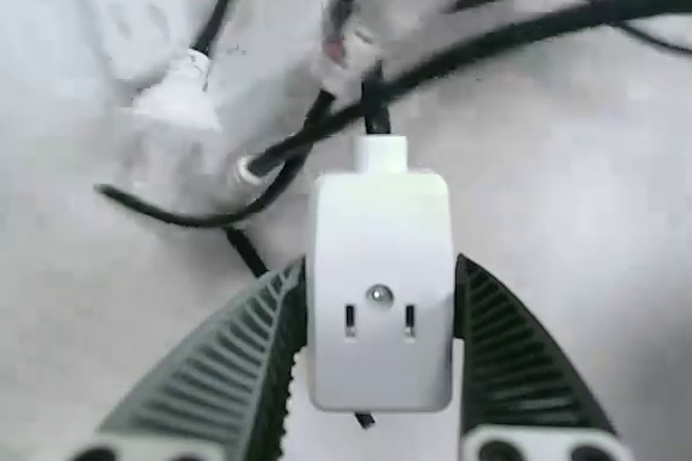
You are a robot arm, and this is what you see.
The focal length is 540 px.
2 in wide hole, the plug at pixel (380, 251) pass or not Yes.
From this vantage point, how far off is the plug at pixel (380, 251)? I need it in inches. Approx. 4 in.
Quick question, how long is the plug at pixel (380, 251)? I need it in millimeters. Approx. 57 mm.
